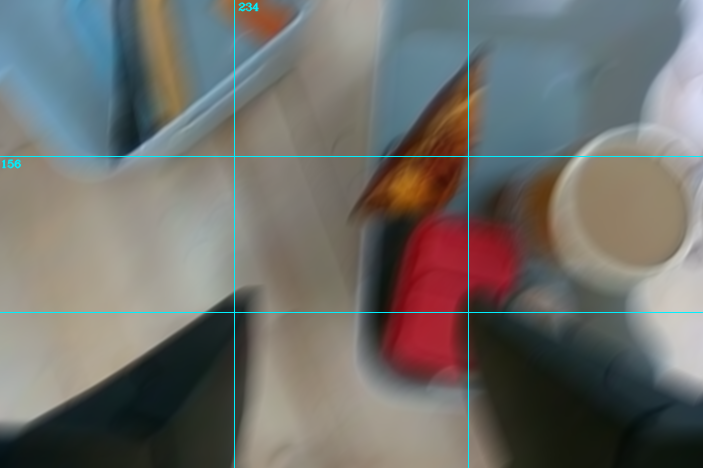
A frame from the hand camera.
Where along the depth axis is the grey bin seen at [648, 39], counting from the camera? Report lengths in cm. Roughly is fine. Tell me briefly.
It's 26 cm away.
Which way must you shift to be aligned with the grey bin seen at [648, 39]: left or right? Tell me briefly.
Right!
